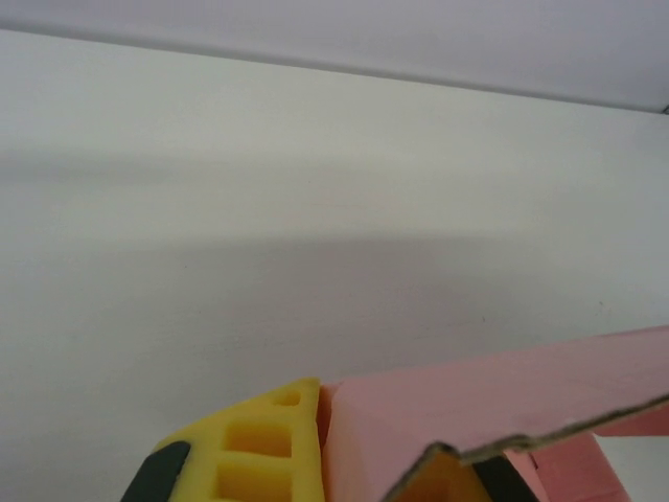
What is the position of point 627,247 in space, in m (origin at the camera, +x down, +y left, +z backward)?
(-0.003, -0.262, -0.359)

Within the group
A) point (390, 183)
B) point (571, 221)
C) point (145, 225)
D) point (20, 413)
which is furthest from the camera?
point (571, 221)

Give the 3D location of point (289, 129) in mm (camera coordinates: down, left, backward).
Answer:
(-98, 34, -330)

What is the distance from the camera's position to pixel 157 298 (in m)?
0.220

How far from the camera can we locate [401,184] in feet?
1.073

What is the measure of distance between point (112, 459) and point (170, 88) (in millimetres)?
267

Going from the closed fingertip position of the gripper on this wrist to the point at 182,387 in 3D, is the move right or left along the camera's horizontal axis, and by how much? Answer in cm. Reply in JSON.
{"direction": "left", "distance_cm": 7.4}

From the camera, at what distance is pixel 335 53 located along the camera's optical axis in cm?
41.9

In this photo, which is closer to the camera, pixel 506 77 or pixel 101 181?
pixel 101 181

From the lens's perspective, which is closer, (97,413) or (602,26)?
(97,413)

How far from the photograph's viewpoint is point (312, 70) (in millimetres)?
389

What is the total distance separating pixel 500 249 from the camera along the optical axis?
313mm

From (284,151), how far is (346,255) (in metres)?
0.101

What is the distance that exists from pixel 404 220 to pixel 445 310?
7.5cm

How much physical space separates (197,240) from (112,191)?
0.204ft

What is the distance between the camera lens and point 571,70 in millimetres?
500

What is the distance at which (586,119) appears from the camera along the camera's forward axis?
1.588 feet

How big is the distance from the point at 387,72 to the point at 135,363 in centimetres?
38.9

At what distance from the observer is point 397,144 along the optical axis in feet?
1.170

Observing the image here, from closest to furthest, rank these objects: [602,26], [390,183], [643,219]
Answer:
1. [390,183]
2. [643,219]
3. [602,26]

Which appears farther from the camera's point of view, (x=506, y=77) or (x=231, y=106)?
(x=506, y=77)

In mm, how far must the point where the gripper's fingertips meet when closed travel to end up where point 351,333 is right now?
146

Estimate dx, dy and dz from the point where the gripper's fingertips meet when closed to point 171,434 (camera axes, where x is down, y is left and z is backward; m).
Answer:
(0.048, 0.074, -0.091)

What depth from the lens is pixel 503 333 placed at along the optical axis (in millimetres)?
267

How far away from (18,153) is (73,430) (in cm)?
17.8

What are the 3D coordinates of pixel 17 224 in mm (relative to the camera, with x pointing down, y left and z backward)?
(-15, 174, -224)

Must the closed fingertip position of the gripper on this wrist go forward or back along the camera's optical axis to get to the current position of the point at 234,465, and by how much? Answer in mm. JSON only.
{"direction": "back", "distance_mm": 33}
